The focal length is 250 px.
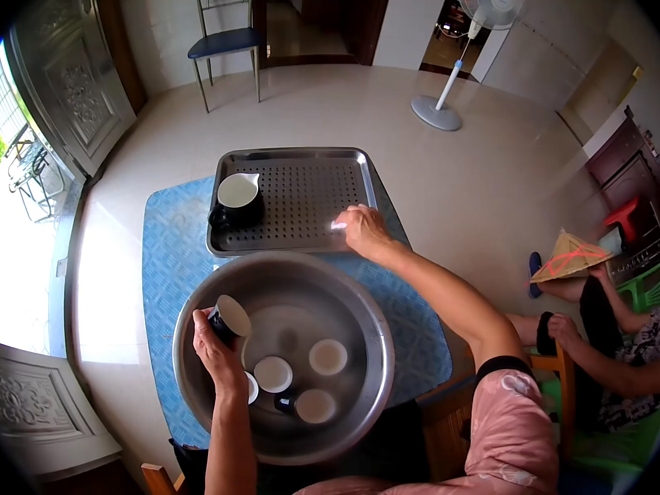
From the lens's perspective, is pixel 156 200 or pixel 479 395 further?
pixel 156 200

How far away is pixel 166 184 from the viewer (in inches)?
44.09

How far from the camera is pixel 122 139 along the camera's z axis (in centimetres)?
115.5

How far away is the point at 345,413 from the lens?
0.348 metres

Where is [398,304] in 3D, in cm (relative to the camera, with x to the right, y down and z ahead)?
(13.9, 11.7, 49.2)

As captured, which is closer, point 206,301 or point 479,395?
point 479,395

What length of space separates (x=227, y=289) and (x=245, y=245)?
110 mm

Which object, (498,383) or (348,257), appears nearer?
(498,383)

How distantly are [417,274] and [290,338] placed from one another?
24.5cm

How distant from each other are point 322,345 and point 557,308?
1118mm

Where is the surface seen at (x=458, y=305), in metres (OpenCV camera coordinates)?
(0.176, 0.081, 0.311)

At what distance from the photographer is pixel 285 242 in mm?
487

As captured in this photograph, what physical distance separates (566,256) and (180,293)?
4.300ft

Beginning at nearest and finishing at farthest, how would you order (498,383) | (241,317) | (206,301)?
(498,383) → (241,317) → (206,301)

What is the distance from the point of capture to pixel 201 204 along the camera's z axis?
0.524m

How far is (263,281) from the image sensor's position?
1.349 ft

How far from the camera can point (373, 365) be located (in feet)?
1.241

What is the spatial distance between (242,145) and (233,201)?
1.052m

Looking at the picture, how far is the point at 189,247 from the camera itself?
0.481 metres

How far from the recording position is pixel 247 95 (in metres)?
1.493

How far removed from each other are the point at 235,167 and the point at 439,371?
2.078ft

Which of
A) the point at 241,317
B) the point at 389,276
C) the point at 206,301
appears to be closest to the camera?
the point at 241,317

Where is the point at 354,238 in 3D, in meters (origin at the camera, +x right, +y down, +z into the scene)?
(0.041, -0.014, 0.421)
